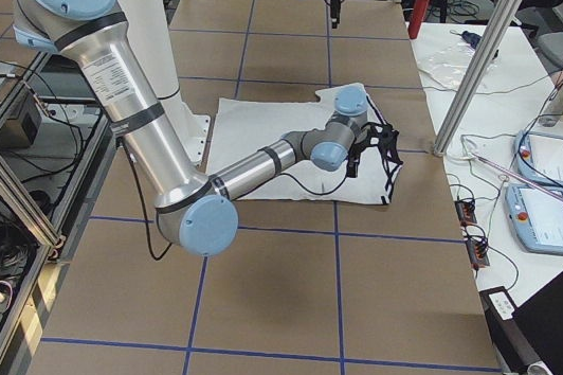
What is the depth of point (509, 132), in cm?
167.8
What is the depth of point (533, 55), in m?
2.020
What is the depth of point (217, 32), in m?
1.947
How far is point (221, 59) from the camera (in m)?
1.791
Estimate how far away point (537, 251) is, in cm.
131.4
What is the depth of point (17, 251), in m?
2.015
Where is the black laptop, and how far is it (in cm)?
(549, 346), 93.3 cm
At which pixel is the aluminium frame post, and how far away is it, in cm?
(477, 70), 115.8 cm
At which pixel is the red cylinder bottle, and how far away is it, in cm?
(420, 9), 199.8 cm
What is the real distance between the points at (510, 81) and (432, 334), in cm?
152.3
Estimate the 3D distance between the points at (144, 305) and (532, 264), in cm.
124.3
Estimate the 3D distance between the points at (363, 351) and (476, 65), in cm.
89.7
